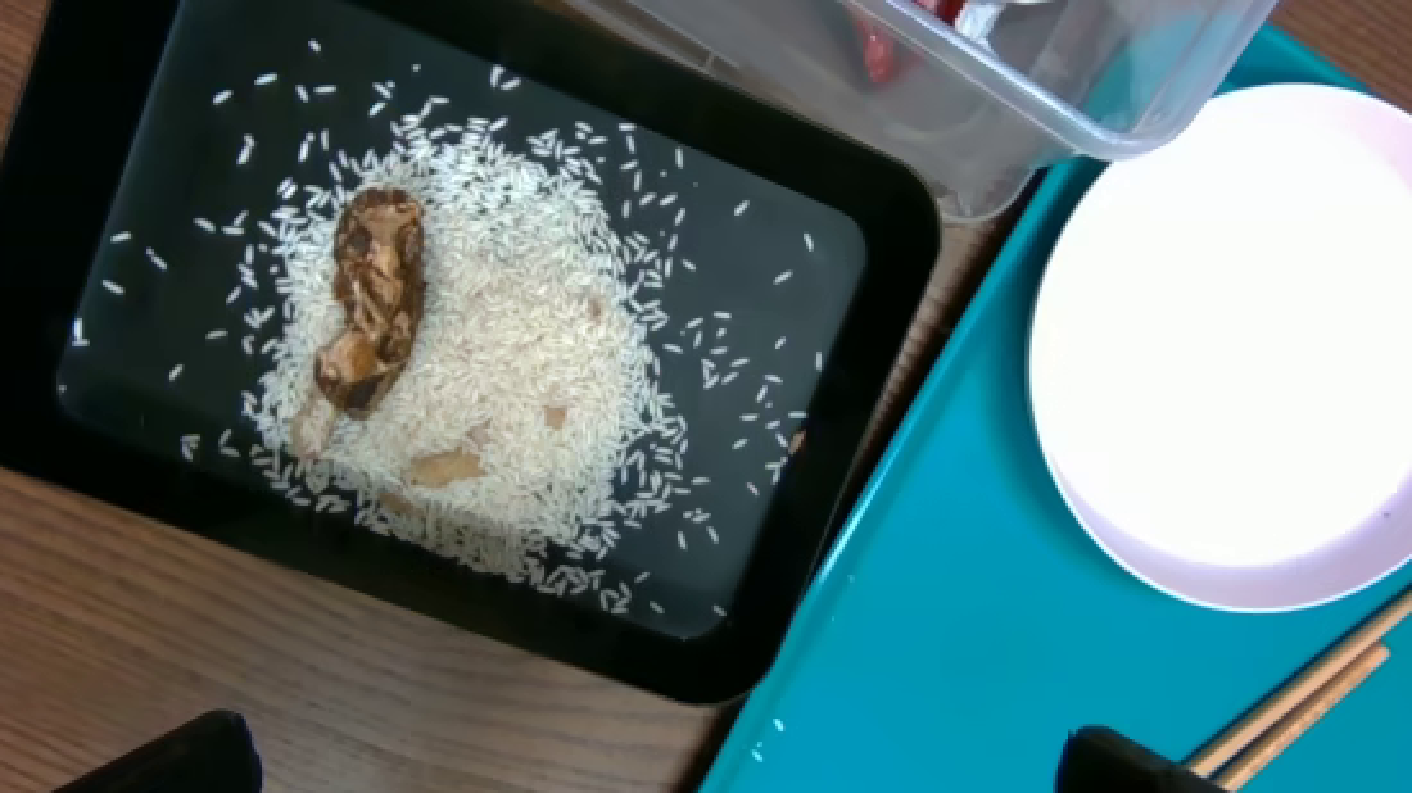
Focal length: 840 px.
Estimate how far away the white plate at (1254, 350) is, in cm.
30.2
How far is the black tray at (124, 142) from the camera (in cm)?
25.3
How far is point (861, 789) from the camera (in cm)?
32.1
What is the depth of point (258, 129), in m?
0.277
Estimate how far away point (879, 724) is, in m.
0.319
